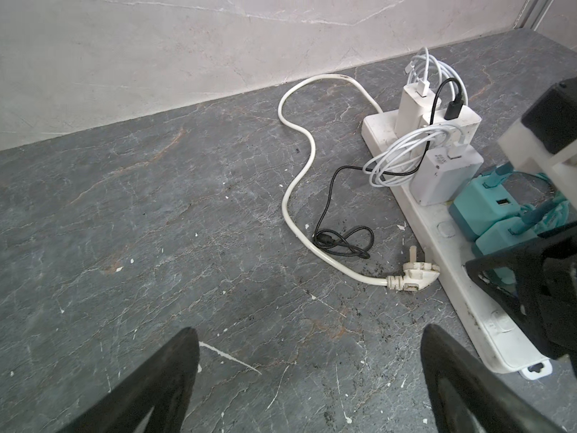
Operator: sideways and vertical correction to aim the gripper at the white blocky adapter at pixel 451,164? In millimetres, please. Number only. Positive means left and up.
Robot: -136, 16
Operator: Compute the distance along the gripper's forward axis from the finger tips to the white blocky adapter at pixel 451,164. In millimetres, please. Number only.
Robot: 163
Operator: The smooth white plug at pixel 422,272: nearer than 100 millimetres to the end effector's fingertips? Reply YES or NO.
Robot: NO
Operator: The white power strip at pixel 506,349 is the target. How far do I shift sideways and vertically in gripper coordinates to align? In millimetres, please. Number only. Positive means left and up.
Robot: -158, -96
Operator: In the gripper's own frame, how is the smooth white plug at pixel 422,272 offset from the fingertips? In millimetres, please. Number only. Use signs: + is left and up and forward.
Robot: -111, -75, 123
